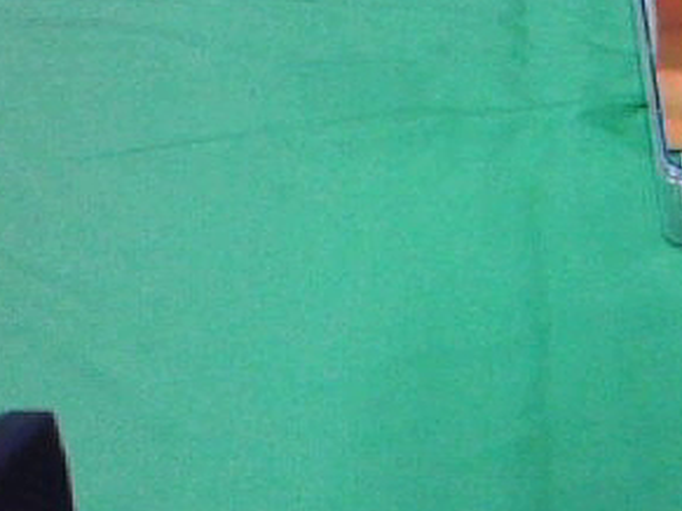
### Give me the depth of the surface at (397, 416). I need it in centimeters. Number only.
40.8

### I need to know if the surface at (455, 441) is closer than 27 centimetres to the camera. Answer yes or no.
no

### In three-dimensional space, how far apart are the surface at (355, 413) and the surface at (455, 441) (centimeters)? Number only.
3.7

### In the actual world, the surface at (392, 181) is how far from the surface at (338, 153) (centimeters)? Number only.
2.8

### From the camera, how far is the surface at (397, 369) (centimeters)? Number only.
41.9

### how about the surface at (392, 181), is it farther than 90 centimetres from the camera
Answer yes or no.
no

